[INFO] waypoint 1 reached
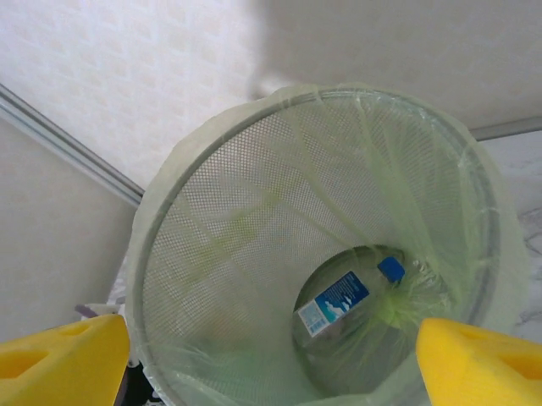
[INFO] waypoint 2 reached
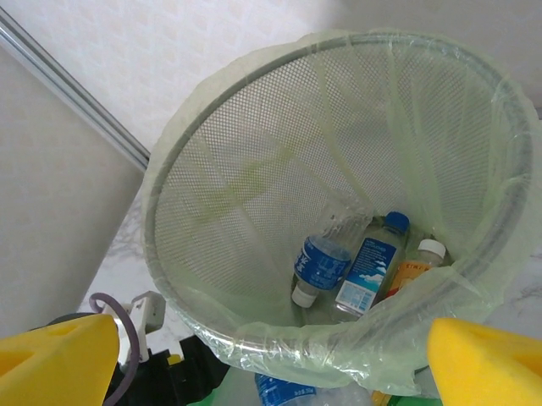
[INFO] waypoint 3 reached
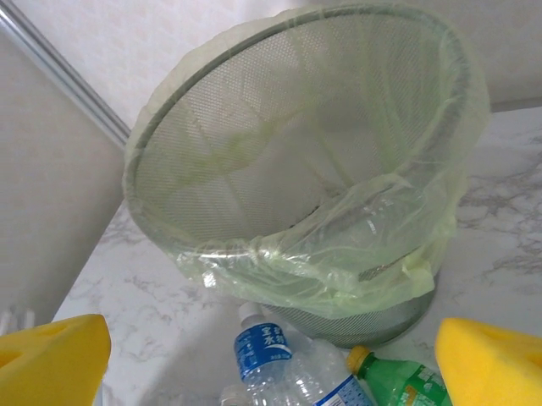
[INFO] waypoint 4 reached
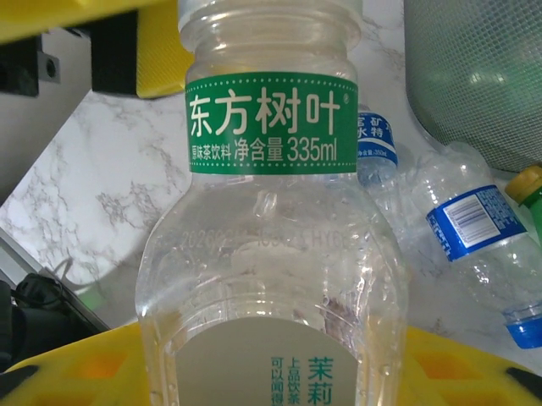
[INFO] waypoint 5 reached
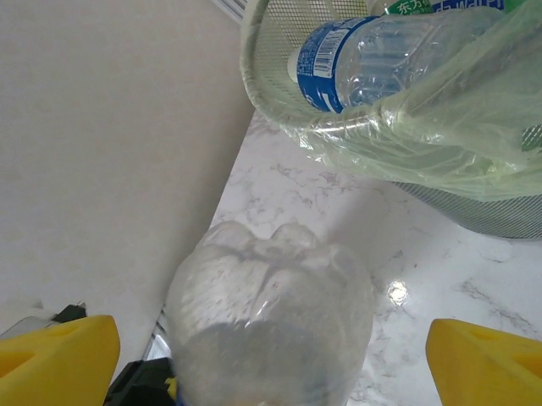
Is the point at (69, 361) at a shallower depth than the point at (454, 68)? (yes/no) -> yes
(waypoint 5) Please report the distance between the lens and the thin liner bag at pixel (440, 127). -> around 12.4cm
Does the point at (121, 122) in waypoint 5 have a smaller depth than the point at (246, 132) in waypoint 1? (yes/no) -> no
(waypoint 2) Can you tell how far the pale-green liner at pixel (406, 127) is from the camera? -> around 31.3cm
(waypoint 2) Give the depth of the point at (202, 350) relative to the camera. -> around 36.0cm
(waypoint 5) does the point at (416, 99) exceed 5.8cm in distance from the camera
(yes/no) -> yes
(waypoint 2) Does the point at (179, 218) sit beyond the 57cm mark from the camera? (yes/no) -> no
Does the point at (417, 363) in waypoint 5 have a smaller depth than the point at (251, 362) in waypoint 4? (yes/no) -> no
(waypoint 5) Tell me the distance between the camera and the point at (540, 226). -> around 27.6cm
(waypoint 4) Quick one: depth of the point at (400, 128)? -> around 34.8cm
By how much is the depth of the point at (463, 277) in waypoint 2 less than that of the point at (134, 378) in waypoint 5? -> 3.9cm
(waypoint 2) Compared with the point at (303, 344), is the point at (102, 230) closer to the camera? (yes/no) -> no
